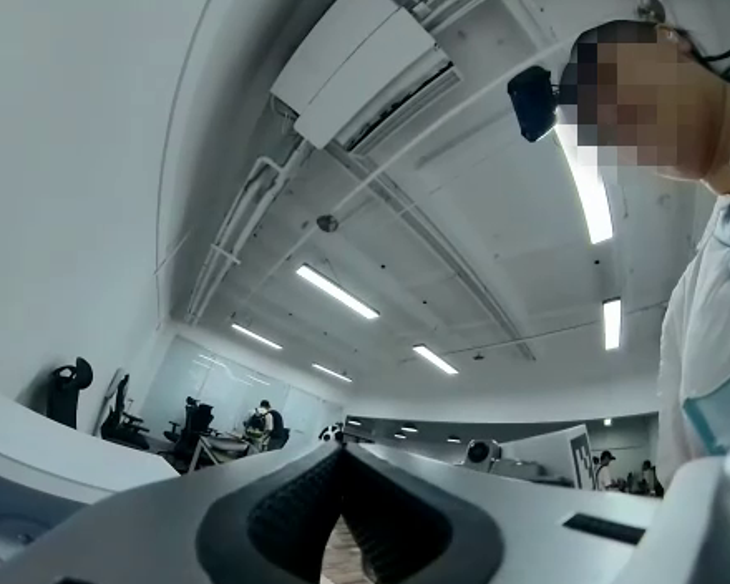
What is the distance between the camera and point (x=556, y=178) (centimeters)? Close to 200.3 cm.
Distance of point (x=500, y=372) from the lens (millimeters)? Depth: 4782 mm.
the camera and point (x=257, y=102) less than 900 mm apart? No.
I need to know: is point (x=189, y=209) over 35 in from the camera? Yes.
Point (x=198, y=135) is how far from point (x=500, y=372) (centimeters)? It's about 583.9 cm.
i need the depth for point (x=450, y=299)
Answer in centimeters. 375.8 cm from the camera.
